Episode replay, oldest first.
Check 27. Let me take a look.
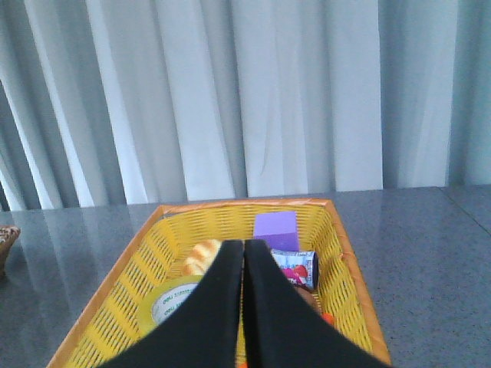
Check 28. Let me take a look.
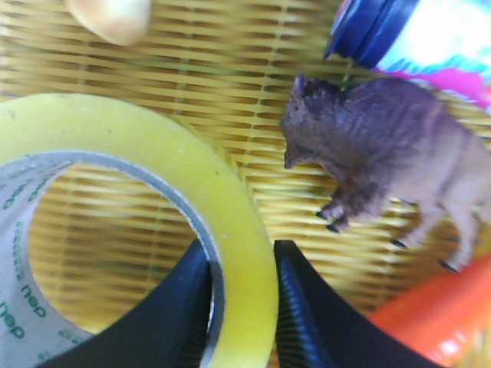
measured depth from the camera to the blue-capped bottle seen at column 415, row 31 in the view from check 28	12.1 centimetres
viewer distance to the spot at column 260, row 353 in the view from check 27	6.3 centimetres
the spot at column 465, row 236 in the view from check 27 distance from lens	58.4 centimetres
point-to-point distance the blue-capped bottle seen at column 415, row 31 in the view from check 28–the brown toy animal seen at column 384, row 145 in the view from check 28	3.9 centimetres
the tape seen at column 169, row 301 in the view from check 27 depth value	42.9 centimetres
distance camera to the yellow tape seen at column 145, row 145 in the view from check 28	8.8 centimetres
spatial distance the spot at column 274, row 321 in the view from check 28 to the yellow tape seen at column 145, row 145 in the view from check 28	5.5 centimetres
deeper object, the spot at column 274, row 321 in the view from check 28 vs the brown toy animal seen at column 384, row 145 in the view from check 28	The brown toy animal seen at column 384, row 145 in the view from check 28
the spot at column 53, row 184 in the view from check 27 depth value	81.1 centimetres
